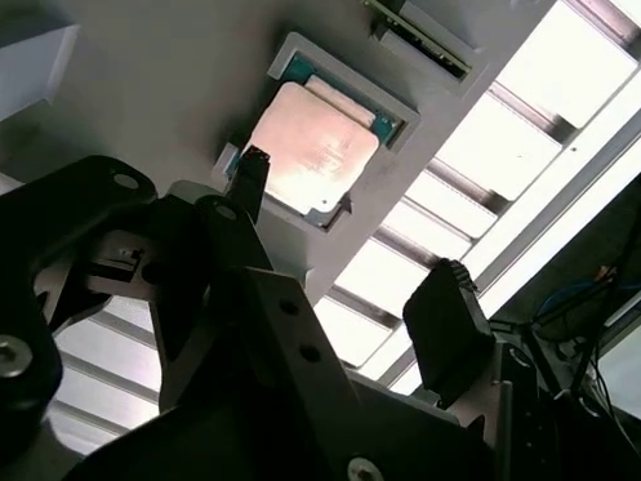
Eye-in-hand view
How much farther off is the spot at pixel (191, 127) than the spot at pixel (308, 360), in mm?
127
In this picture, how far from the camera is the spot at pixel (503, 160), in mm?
221
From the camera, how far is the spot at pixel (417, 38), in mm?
169
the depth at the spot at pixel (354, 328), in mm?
268
